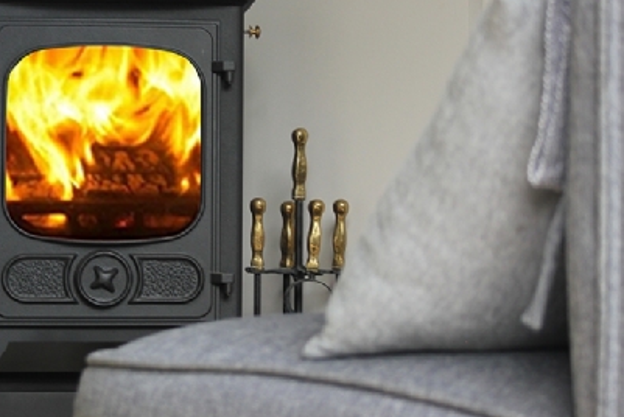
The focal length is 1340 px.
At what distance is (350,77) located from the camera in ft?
9.46

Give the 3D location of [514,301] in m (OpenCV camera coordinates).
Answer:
(0.15, 0.07, 0.98)

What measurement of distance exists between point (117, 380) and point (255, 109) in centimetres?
200

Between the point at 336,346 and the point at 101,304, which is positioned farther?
the point at 101,304

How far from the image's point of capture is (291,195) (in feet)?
9.60

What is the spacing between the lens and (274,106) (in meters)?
2.98

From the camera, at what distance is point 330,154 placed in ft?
9.53

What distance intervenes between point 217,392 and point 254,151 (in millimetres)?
2042

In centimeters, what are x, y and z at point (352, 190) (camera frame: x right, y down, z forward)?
(9, -4, 287)

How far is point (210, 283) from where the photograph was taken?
8.28 feet

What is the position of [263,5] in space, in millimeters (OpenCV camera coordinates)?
(-109, -458, 3001)

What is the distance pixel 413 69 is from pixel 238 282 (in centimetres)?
62

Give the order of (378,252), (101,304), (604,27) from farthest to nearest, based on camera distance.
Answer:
1. (101,304)
2. (378,252)
3. (604,27)

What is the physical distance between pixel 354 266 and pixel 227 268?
60.4 inches

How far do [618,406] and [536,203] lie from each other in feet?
0.54

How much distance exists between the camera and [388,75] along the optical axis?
284cm

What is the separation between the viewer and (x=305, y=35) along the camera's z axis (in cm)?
294

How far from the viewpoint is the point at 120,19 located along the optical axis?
2.51m

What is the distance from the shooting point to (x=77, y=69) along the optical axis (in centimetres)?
253

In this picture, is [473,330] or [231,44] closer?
[473,330]

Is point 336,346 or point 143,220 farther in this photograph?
point 143,220

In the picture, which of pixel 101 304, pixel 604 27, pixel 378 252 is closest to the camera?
pixel 604 27

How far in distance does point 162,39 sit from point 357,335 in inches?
63.5
